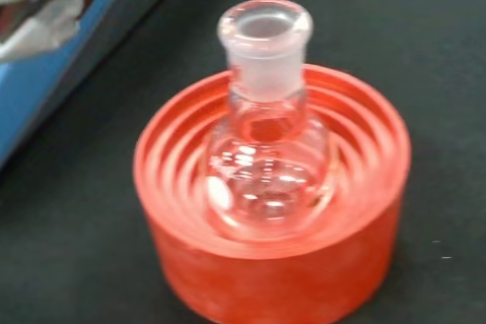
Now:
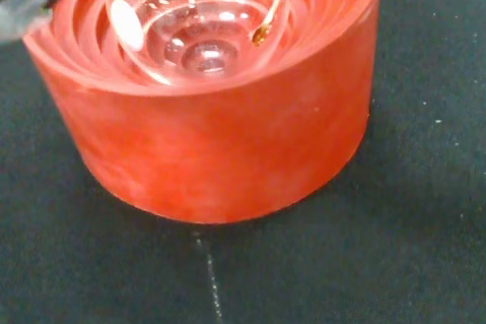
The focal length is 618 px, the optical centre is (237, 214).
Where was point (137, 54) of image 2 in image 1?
[223, 211]
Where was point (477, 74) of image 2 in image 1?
[476, 218]
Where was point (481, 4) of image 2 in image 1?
[480, 155]
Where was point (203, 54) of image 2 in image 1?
[269, 212]
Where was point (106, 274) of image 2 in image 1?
out of view
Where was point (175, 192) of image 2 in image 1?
[244, 315]
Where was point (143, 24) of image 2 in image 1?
[229, 191]
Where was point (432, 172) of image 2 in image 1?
[441, 301]
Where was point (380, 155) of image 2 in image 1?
[401, 285]
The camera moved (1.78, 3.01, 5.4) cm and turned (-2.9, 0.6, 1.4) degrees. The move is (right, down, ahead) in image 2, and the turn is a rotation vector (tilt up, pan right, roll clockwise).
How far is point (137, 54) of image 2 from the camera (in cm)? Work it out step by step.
Match in image 1: (223, 211)
Lens distortion: small
Without the rotation = (223, 211) rotated by (2.9, -0.6, -1.4) degrees = (216, 180)
Disparity in y = 180 - 54 = 126 px
Pixels from centre = 180 - 214 = -34 px
Depth = (focal length * move down - pixels from centre * move ahead) / disparity = (618 * 3.01 - (-34) * 5.4) / 126 = (1860.18 - (-183.6)) / 126 = 2043.78 / 126 = 16.2 cm
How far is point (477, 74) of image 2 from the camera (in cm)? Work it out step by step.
Match in image 1: (476, 218)
Lens distortion: small
Without the rotation = (476, 218) rotated by (2.9, -0.6, -1.4) degrees = (469, 181)
Disparity in y = 181 - 74 = 107 px
Pixels from centre = 181 - 214 = -33 px
Depth = (focal length * move down - pixels from centre * move ahead) / disparity = (618 * 3.01 - (-33) * 5.4) / 107 = (1860.18 - (-178.2)) / 107 = 2038.38 / 107 = 19.1 cm
